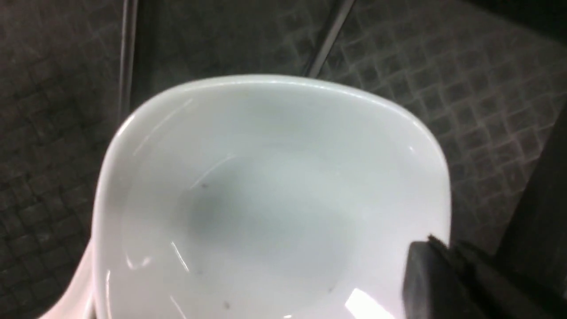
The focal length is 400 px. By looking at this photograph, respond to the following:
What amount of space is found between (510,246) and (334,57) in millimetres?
116

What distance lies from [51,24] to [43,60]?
0.016 metres

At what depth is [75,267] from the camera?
18.1 cm

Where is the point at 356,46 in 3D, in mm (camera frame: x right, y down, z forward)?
(28, -52, 175)

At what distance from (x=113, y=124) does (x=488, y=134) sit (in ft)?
0.540

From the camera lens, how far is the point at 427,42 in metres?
0.175

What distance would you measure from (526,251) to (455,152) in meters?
0.053

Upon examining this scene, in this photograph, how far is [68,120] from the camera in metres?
0.175

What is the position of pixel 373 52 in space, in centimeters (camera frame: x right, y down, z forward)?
(3.5, -5.0, 17.5)

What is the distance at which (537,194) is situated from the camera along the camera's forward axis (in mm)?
178

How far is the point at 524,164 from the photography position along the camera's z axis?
0.181m

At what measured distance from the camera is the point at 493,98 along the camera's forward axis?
17.8cm

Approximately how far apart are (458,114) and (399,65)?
0.112 ft

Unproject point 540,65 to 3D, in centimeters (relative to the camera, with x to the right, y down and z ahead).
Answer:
(10.9, -4.5, 17.7)

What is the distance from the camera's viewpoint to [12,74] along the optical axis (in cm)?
17.3

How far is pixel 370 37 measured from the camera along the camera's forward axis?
0.573 ft

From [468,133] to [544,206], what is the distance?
45 mm

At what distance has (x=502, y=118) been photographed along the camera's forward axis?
17.9 cm
